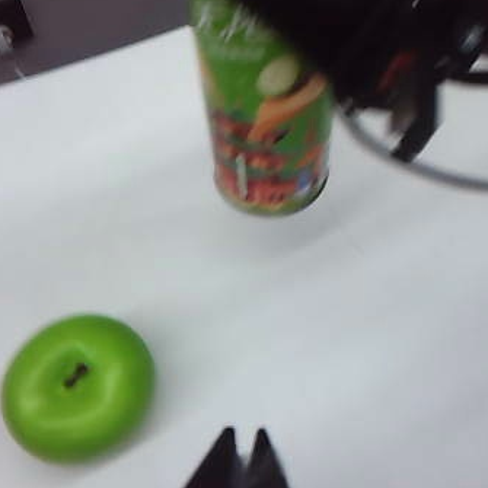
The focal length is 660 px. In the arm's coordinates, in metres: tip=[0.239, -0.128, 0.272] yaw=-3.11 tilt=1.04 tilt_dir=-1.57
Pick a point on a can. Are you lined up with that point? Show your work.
Can: at (264, 57)
Where the gripper would land if lowered straight down: below the picture
Error right in the picture ~ -0.005 m
Error up in the picture ~ 0.172 m
Picture right, in the arm's axes = (cos(yaw), sin(yaw)) = (cos(-3.11), sin(-3.11)) = (-1.000, -0.032)
Picture up, in the arm's axes = (-sin(yaw), cos(yaw)) = (0.032, -1.000)
Move = error right * picture right + error up * picture up = -0.005 * (-1.000, -0.032) + 0.172 * (0.032, -1.000) = (0.011, -0.172) m
Target = tip + move = (0.239, -0.128) + (0.011, -0.172) = (0.250, -0.300) m
Distance to move = sqrt(0.011**2 + (-0.172)**2) = 0.172 m
Lined up (within 0.02 m)? 0.172 >= 0.02, so no
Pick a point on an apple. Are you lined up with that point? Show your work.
Apple: at (76, 386)
Where the gripper would land if lowered straight down: below the picture
Error right in the picture ~ -0.093 m
Error up in the picture ~ 0.070 m
Picture right, in the arm's axes = (cos(yaw), sin(yaw)) = (cos(-3.11), sin(-3.11)) = (-1.000, -0.032)
Picture up, in the arm's axes = (-sin(yaw), cos(yaw)) = (0.032, -1.000)
Move = error right * picture right + error up * picture up = -0.093 * (-1.000, -0.032) + 0.070 * (0.032, -1.000) = (0.095, -0.067) m
Target = tip + move = (0.239, -0.128) + (0.095, -0.067) = (0.334, -0.195) m
Distance to move = sqrt(0.095**2 + (-0.067)**2) = 0.116 m
Lined up (within 0.02 m)? 0.116 >= 0.02, so no
